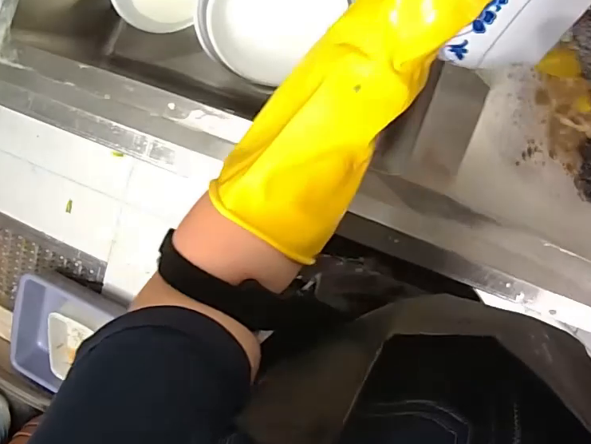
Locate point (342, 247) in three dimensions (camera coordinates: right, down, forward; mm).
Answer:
(50, 28, 525)

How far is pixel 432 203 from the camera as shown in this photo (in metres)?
0.496

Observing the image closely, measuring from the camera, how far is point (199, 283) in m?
0.303

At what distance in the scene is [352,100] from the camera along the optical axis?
271mm

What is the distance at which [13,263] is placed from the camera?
149.8 cm

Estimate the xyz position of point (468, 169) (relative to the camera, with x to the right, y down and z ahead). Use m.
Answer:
(0.218, -0.065, 0.588)

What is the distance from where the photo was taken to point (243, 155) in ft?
0.978

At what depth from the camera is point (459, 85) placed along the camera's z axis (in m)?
0.466

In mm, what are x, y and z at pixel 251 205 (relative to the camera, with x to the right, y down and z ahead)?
(-24, -9, 267)

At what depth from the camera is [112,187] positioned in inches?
54.85

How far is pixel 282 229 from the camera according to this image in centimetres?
28.1

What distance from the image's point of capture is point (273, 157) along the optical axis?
0.264 meters
